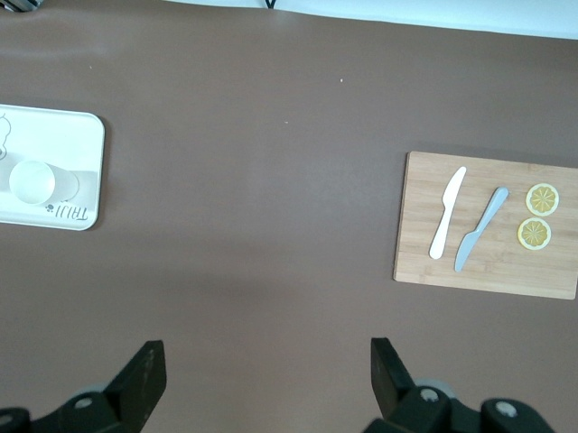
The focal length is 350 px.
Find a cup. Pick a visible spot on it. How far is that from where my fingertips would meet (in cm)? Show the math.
Where the fingertips would meet: at (268, 345), depth ~ 16.4 cm
Cup: at (37, 182), depth ~ 60.2 cm
Ahead = object depth - fingertip depth = 60.2 - 16.4 = 43.8 cm
Right of the fingertips ~ -43.0 cm
Down from the fingertips ~ -12.1 cm
Total distance = sqrt(ahead**2 + right**2 + down**2) = sqrt(43.8**2 + (-43.0)**2 + (-12.1)**2) = 62.6 cm
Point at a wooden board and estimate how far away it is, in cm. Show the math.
Position in the image: (500, 265)
Edges: (484, 289), (498, 160)
Apparent size = sqrt((498 - 484)**2 + (289 - 160)**2) = 130 px
True size ~ 23.6 cm
Depth = focal length * true size / apparent size = 350 * 23.6 / 130 = 63.5 cm
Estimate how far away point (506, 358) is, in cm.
64.9
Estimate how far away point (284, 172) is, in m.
0.649
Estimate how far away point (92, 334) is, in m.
0.667
